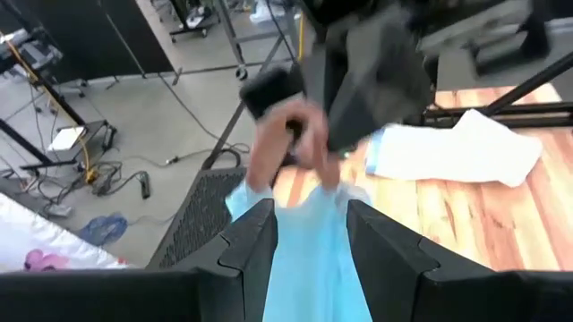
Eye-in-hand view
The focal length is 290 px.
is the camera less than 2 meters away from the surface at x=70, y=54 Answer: no
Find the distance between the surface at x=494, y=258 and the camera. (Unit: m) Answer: 0.54 meters
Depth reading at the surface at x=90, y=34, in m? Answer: 3.02 meters
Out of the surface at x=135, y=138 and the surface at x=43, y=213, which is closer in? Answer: the surface at x=43, y=213
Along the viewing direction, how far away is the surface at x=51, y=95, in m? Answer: 2.48 meters
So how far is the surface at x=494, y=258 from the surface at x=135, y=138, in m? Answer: 2.73 meters
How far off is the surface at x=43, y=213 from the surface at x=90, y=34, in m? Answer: 1.97 meters
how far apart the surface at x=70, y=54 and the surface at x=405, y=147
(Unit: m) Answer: 3.83 meters
